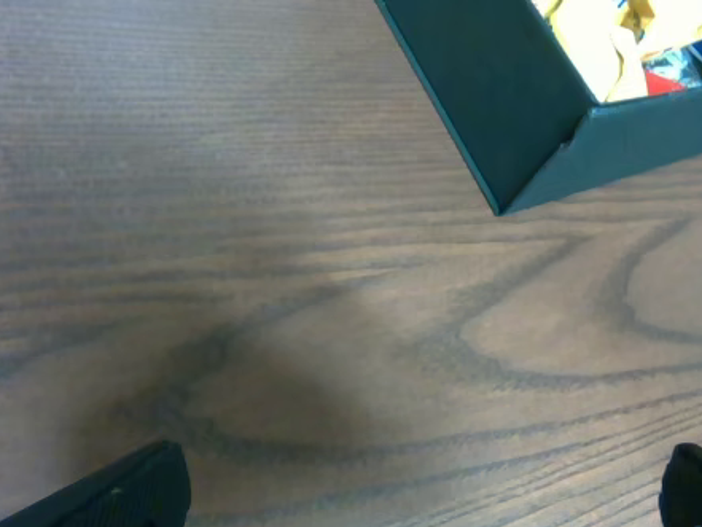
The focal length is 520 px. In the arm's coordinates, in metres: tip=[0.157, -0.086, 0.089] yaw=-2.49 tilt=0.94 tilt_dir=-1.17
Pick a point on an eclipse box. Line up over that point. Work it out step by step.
Eclipse box: at (549, 144)
Going straight down, the gripper lands at: (324, 499)
Offset right in the image ≈ 0.075 m
Offset up in the image ≈ 0.140 m
Image right, in the arm's axes = (cos(yaw), sin(yaw)) = (cos(-2.49), sin(-2.49)) = (-0.795, -0.606)
Image up, in the arm's axes = (-sin(yaw), cos(yaw)) = (0.606, -0.795)
Move = offset right × image right + offset up × image up = 0.075 × (-0.795, -0.606) + 0.140 × (0.606, -0.795) = (0.025, -0.157) m
Target = tip + move = (0.157, -0.086) + (0.025, -0.157) = (0.182, -0.243) m
Length of the move = √(0.025² + (-0.157)²) = 0.159 m
Already lined up (within 0.02 m)? 0.159 ≥ 0.02, so no
